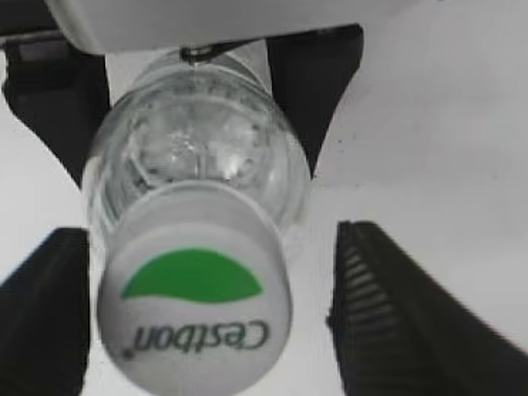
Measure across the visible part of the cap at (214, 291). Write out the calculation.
True span ~ 3.0 cm
Opposite edges: (98, 291), (289, 291)
Span in pixels = 289 - 98 = 191 px
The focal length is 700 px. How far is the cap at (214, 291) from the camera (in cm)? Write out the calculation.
Depth = focal length * true span / span in pixels = 700 * 3.0 / 191 = 11.0 cm
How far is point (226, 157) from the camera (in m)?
0.16
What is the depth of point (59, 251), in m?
0.10
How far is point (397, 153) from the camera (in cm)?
27.8
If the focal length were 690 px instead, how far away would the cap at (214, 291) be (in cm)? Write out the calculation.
Depth = focal length * true span / span in pixels = 690 * 3.0 / 191 = 10.8 cm
